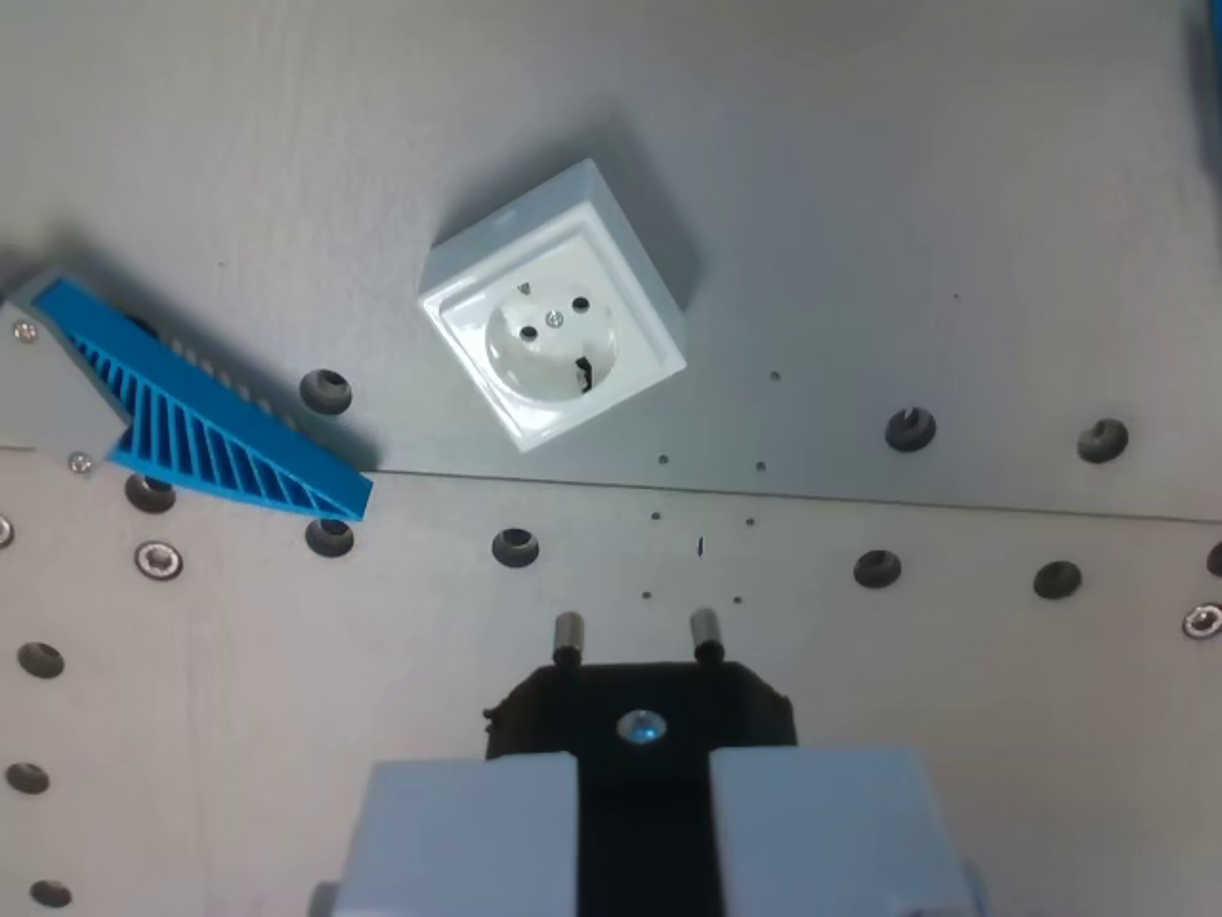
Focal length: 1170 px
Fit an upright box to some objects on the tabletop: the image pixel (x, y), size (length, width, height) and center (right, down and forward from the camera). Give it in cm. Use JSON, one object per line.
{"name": "white power socket", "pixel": [552, 304], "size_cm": [6.2, 6.2, 5.2], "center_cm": [-1.6, -5.1, 36.8]}

